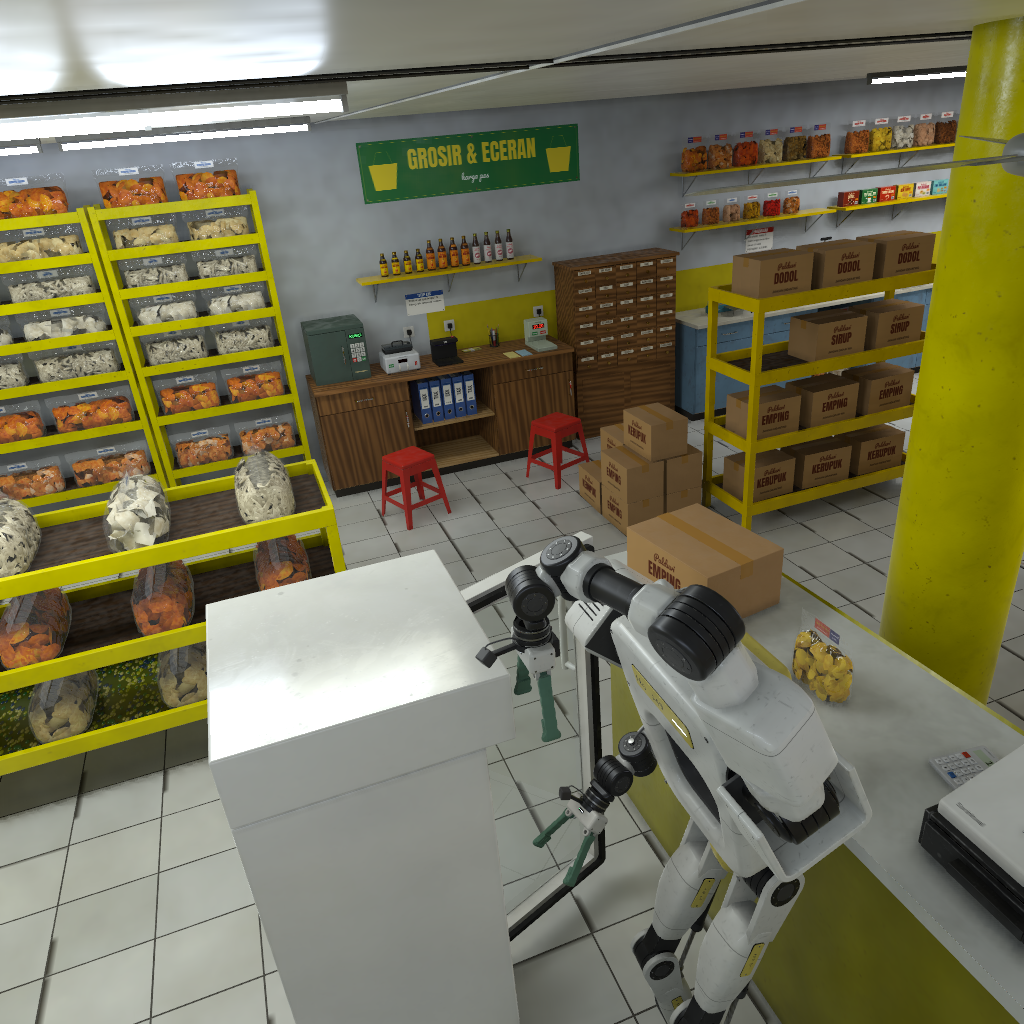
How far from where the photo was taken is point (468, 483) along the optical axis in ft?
19.559

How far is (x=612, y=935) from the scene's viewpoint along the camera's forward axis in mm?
2568

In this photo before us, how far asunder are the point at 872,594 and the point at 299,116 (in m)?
3.967

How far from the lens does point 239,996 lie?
8.144ft

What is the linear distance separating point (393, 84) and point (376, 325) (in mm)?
3754

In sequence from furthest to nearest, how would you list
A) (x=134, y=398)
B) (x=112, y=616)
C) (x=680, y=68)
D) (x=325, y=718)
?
1. (x=134, y=398)
2. (x=112, y=616)
3. (x=680, y=68)
4. (x=325, y=718)

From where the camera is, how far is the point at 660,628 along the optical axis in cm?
105.3

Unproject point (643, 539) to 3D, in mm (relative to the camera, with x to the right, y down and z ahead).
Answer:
(422, 88, 2500)

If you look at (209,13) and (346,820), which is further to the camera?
(346,820)

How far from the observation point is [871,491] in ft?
17.402

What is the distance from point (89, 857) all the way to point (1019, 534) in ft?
11.532

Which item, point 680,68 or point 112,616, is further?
point 112,616

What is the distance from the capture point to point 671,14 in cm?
124.4

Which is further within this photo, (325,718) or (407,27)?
(325,718)

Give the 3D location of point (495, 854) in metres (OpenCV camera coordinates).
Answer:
(-0.033, 0.682, 1.551)

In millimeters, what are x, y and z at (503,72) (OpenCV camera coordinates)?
(-24, -1216, 2154)

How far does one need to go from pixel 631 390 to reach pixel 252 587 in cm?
400.9

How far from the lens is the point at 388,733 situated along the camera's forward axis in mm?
1341

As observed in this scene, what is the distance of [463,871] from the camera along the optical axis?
153.9 cm

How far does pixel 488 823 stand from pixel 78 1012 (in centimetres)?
192.1

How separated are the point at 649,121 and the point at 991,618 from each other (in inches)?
194.62

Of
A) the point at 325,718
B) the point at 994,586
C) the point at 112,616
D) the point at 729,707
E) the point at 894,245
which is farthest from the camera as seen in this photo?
the point at 894,245

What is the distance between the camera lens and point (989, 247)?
2080 millimetres
